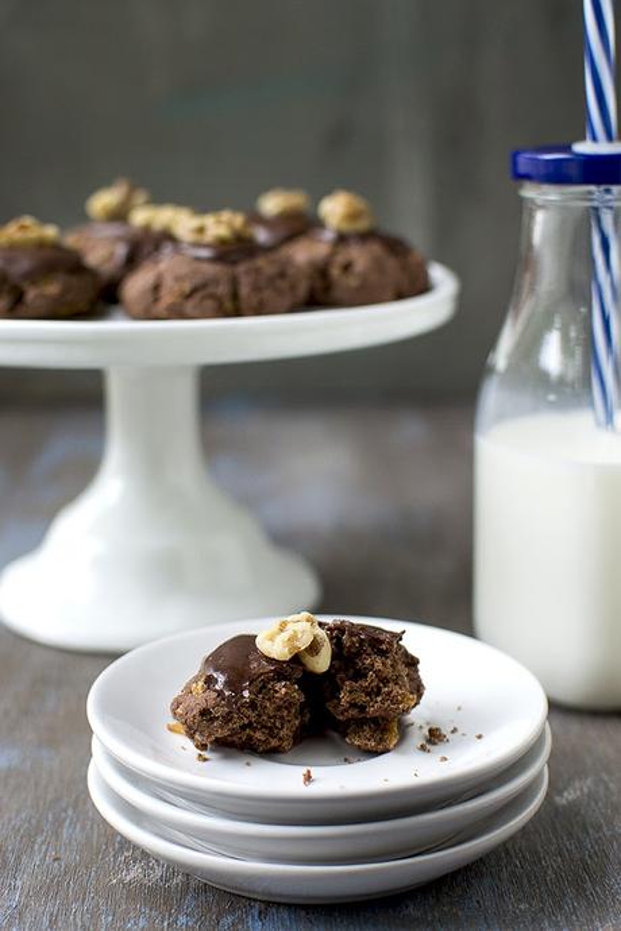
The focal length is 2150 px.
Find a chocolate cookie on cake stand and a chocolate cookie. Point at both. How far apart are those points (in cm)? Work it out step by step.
Chocolate cookie on cake stand: pixel (355, 257), depth: about 81.2 cm
Chocolate cookie: pixel (303, 687), depth: about 64.2 cm
Offset in the image plane: about 14.7 cm
Depth offset = 81.2 - 64.2 = 17.0 cm
Distance = sqrt(offset in the image plane^2 + depth offset^2) = sqrt(14.7^2 + 17.0^2) = 22.5 cm
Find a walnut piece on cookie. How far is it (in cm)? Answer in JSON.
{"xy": [212, 228], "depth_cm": 80.3}
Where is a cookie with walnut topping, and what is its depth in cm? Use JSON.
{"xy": [212, 274], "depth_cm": 77.7}
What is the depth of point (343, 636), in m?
0.640
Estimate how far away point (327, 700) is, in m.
0.642
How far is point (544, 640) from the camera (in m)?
0.754
